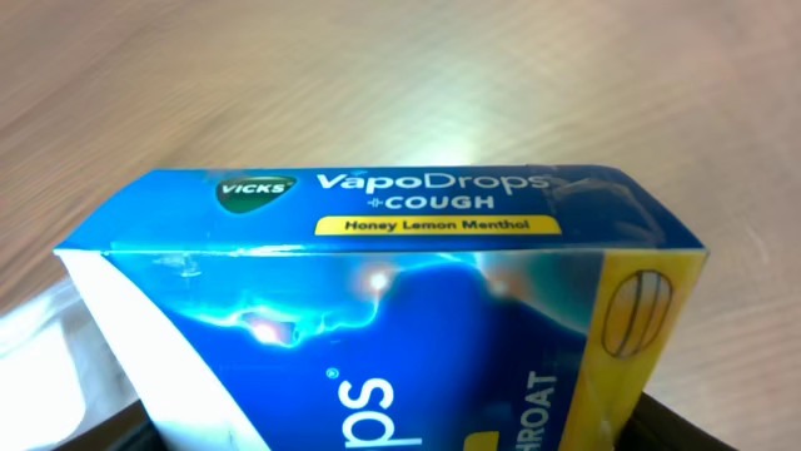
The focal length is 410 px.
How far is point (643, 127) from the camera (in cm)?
26.9
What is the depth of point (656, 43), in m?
0.27
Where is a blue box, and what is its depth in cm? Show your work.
Location: (374, 301)
Endpoints: (89, 308), (680, 308)
Size in the image = 680 - 89 = 591 px
Real size ≈ 8.3 cm
Distance = focal length * real size / size in the image = 410 * 8.3 / 591 = 5.8 cm
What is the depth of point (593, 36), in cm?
27.3
